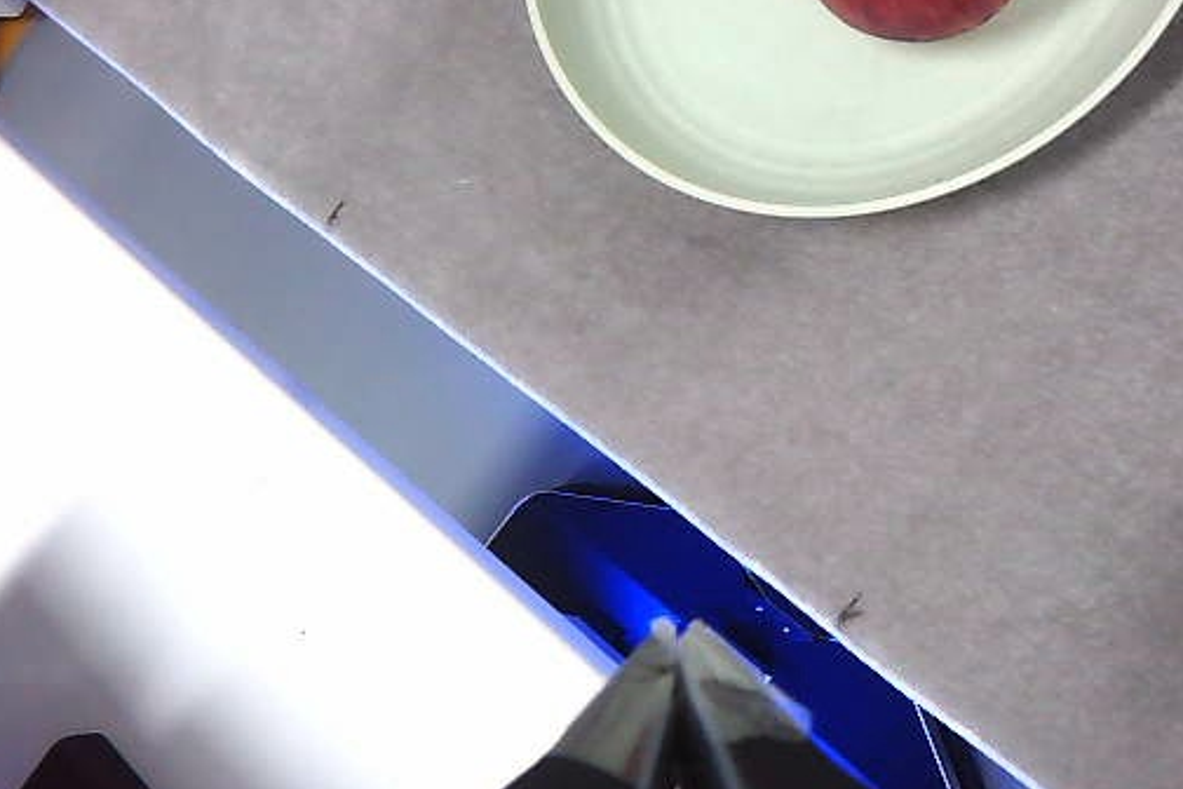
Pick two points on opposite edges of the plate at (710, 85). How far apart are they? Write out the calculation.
Actual size ≈ 17.0 cm
Edges: (543, 56), (1144, 56)
Size in pixels = 1144 - 543 = 601 px
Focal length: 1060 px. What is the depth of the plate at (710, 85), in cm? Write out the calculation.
Distance = focal length × actual size / size in pixels = 1060 × 17.0 / 601 = 30.0 cm
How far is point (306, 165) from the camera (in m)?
0.372
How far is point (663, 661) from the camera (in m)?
0.120
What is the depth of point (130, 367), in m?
0.387
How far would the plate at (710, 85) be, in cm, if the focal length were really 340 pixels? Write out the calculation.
Distance = focal length × actual size / size in pixels = 340 × 17.0 / 601 = 9.6 cm
